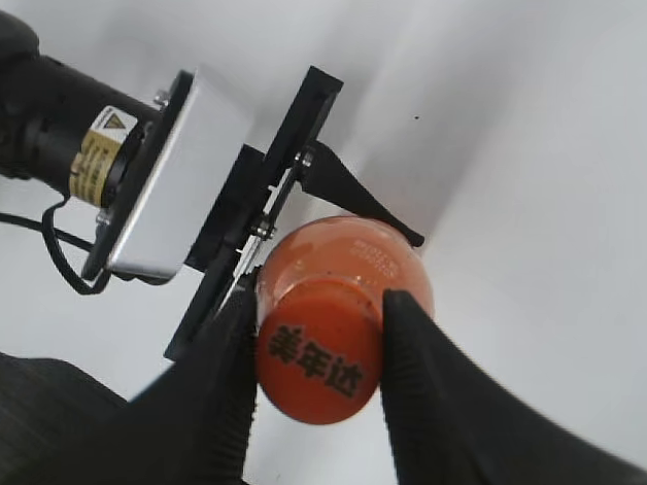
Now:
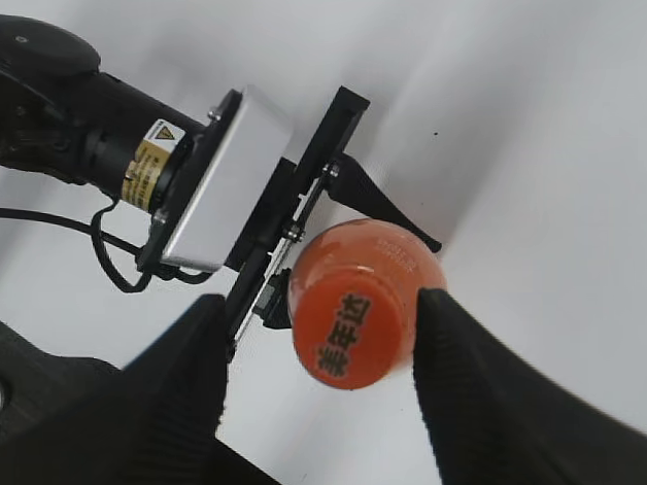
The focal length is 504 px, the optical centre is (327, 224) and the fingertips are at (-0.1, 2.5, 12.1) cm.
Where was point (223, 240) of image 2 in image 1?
[178, 243]
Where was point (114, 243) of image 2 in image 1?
[71, 241]
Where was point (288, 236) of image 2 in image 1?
[258, 233]
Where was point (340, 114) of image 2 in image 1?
[311, 97]
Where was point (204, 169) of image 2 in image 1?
[153, 162]
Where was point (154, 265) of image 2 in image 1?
[99, 273]
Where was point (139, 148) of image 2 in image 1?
[86, 139]
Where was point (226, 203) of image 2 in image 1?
[180, 202]
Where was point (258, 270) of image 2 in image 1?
[225, 269]
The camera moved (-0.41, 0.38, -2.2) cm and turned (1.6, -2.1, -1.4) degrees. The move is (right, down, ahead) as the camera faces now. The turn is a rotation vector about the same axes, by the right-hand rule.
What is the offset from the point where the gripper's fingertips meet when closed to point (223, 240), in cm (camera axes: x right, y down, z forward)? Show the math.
Same point in image 1: (178, 243)
Lens distortion: small
Without the rotation = (178, 243) rotated by (-1.6, 2.1, 1.4) degrees = (197, 253)
Parallax in x = 197 - 223 = -26 px
Pixels from centre = 197 - 327 = -130 px
Depth = (focal length × move right - pixels from centre × move ahead) / parallax = (504 × (-0.41) - (-130) × (-2.2)) / (-26) = (-206.64 - 286) / (-26) = -492.64 / (-26) = 18.9 cm
Right of the camera = (x - centre x) × depth / focal length = (223 - 327) × 18.9 / 504 = -3.9 cm
Down from the camera = (y - centre y) × depth / focal length = (240 - 224) × 18.9 / 504 = 0.6 cm
From the fingertips = (right, down, depth) - fingertips = (-3.9, 0.6, 18.9) - (-0.1, 2.5, 12.1) = (-3.8, -1.9, 6.8) cm
Between the fingers? no
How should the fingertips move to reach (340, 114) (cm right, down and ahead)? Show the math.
Same point in image 1: (311, 97)
Lens distortion: small
Without the rotation = (311, 97) rotated by (-1.6, 2.1, 1.4) degrees = (332, 112)
Parallax in x = 332 - 340 = -8 px, too small to triangulate
Depth ≈ 26.7 cm
Right of the camera = (x - centre x) × depth / focal length = (340 - 327) × 26.7 / 504 = 0.7 cm
Down from the camera = (y - centre y) × depth / focal length = (114 - 224) × 26.7 / 504 = -5.8 cm
From the fingertips = (right, down, depth) - fingertips = (0.7, -5.8, 26.7) - (-0.1, 2.5, 12.1) = (0.8, -8.3, 14.6) cm
Between the fingers? no
